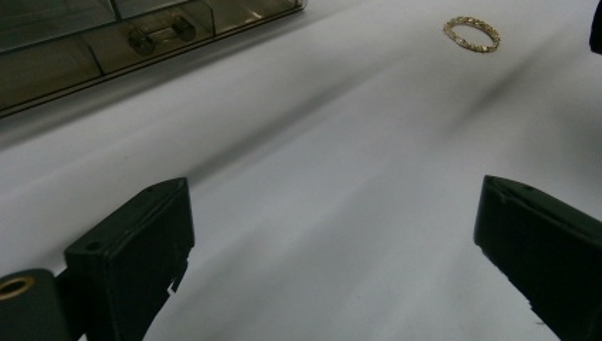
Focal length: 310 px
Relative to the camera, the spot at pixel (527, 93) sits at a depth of 22 cm.
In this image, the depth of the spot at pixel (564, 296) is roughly 6 cm.
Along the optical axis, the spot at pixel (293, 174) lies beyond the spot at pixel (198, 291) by 4 cm.
